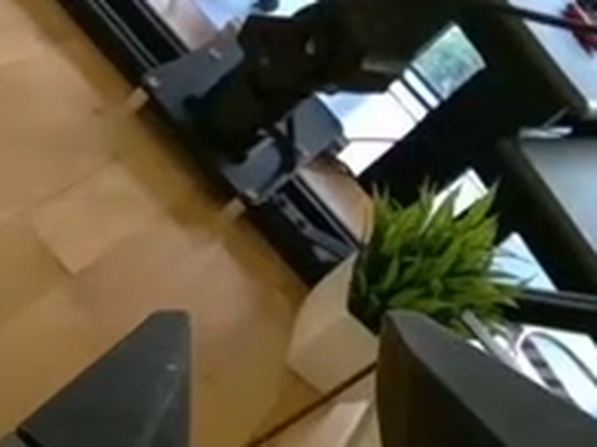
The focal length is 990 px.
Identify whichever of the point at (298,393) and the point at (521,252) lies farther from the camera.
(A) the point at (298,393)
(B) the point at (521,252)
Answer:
B
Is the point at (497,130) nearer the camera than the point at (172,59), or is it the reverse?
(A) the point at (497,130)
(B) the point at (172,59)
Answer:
B
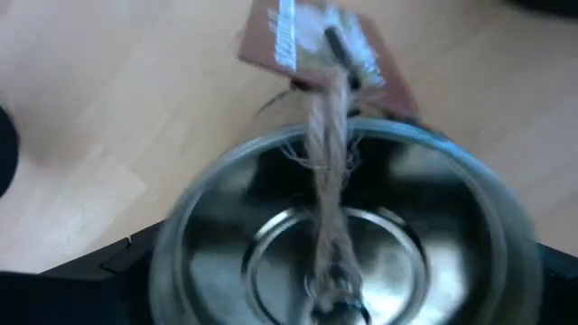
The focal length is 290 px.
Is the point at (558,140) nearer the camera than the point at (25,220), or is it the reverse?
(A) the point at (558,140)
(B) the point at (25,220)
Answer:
A
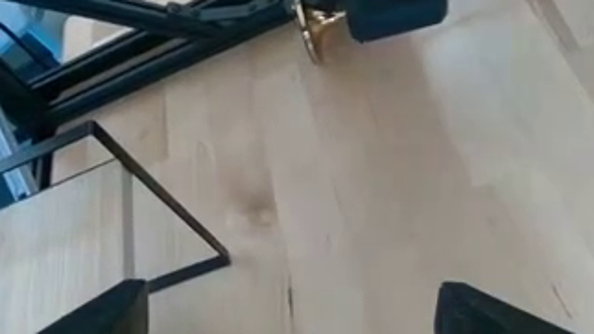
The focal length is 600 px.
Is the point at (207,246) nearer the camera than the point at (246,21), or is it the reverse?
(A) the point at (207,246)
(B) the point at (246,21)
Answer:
A
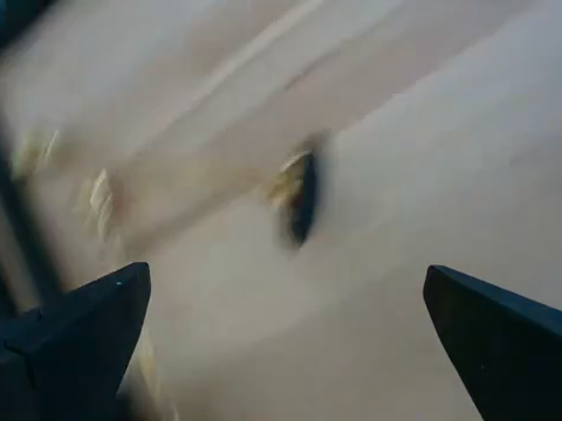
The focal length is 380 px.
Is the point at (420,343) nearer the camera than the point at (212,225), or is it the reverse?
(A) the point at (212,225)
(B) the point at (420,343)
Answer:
B
